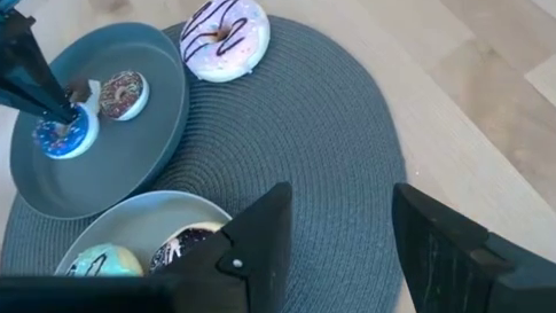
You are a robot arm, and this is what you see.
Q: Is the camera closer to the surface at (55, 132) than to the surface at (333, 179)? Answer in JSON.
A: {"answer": false}
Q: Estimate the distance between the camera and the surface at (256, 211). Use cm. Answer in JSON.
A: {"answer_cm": 8.4}
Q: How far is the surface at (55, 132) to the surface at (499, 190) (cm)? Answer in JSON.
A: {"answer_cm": 34.0}
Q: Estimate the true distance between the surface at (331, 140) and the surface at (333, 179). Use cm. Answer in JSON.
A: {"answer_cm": 3.1}
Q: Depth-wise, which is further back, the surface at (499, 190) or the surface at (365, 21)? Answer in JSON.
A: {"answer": "surface at (365, 21)"}
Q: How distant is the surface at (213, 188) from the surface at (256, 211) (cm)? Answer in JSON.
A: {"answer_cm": 23.1}
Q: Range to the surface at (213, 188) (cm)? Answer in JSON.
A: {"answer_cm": 31.0}
